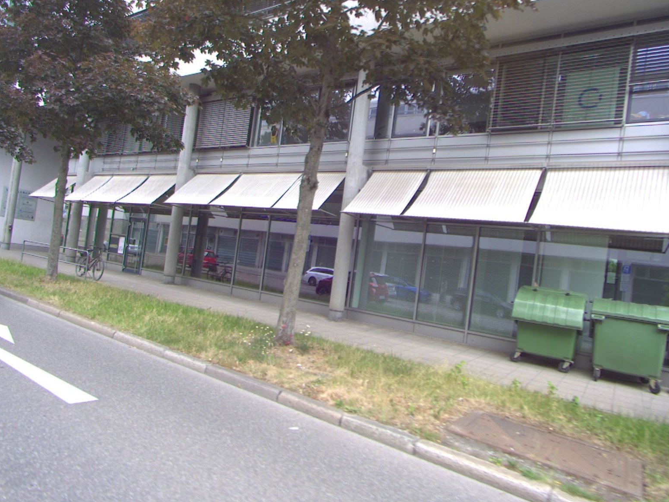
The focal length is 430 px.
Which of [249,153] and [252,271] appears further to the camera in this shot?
[252,271]

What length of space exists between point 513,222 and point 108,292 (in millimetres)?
9410

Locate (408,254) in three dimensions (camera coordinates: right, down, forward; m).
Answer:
(2.00, 0.10, 11.40)

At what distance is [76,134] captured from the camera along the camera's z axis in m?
11.1

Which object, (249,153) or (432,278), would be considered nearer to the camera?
(432,278)

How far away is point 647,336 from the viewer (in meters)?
7.03

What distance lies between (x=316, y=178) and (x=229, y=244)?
46.0 feet

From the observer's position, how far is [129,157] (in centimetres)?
1918

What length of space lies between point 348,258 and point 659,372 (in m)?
7.03

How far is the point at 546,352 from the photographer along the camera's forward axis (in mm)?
7983

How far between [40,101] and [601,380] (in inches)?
583

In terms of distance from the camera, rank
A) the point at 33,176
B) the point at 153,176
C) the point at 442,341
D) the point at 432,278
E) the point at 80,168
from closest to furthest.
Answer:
the point at 442,341 → the point at 432,278 → the point at 153,176 → the point at 80,168 → the point at 33,176

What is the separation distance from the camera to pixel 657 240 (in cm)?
808

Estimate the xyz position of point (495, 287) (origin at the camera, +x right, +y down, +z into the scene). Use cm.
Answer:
(385, 83, 997)

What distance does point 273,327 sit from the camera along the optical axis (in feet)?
28.1

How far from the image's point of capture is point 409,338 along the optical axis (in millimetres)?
9833

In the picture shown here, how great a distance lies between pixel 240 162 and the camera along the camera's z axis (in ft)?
49.4

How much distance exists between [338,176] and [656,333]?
26.9ft

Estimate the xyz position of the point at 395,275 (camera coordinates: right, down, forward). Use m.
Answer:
(1.68, 0.64, 11.60)

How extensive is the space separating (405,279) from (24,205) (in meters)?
25.9

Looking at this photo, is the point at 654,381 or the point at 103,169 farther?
the point at 103,169

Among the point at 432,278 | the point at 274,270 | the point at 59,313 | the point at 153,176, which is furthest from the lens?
the point at 274,270

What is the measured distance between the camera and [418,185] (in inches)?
410
